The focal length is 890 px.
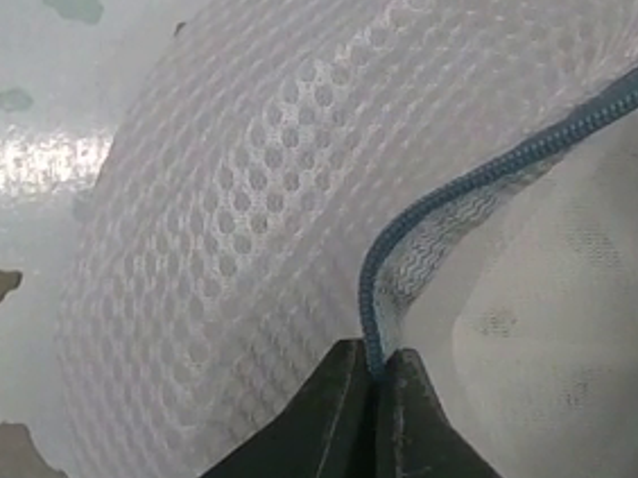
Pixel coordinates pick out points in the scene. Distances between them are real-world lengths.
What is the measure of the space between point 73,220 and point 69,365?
0.099ft

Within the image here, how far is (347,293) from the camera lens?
154 millimetres

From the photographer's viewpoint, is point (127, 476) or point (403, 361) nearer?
point (403, 361)

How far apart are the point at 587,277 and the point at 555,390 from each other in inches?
1.02

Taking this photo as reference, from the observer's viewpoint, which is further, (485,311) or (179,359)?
(485,311)

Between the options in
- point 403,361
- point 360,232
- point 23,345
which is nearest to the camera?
point 403,361

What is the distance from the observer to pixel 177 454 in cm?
16.5

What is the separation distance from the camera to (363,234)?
0.153 metres

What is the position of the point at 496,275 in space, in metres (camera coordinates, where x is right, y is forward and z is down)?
(0.039, 0.191, 0.008)

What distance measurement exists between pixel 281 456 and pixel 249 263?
0.064 metres

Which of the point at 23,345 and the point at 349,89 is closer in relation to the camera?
the point at 349,89

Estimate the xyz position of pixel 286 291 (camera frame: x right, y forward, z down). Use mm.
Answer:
(-5, 155, 9)

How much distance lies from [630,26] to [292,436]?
8.7 centimetres

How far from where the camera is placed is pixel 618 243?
19.2 centimetres

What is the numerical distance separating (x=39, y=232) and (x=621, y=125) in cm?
12.7

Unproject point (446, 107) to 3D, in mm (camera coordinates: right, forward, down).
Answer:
(22, 152, -23)

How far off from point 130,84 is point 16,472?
82mm

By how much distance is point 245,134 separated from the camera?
16.0cm

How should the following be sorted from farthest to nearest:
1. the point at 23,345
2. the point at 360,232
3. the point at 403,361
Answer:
the point at 23,345 > the point at 360,232 > the point at 403,361

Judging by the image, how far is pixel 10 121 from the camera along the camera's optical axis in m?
0.189

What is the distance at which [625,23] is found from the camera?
0.140 meters

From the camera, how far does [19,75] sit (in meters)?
0.190

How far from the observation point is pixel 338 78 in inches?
6.15
